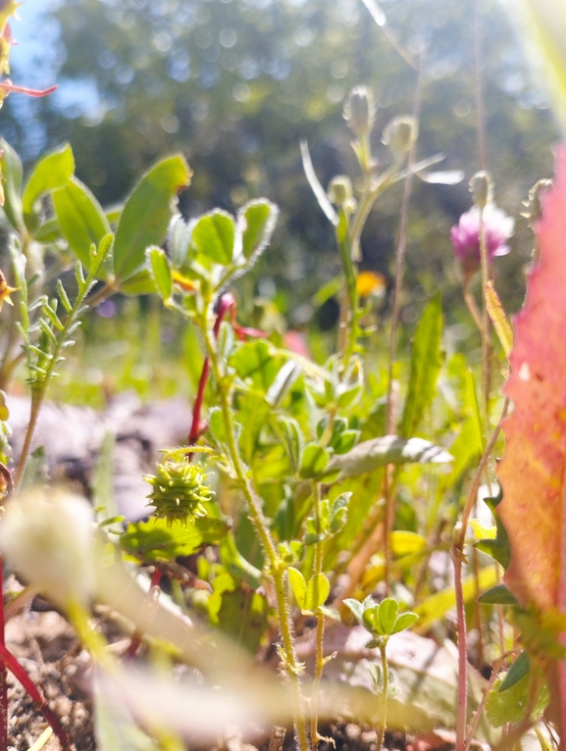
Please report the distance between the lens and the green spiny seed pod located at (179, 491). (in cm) about 11.5 cm
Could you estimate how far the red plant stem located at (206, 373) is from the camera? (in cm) about 14.3 cm
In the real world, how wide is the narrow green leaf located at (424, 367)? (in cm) about 0.5 cm
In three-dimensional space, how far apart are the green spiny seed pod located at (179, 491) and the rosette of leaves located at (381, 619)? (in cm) about 2.9 cm
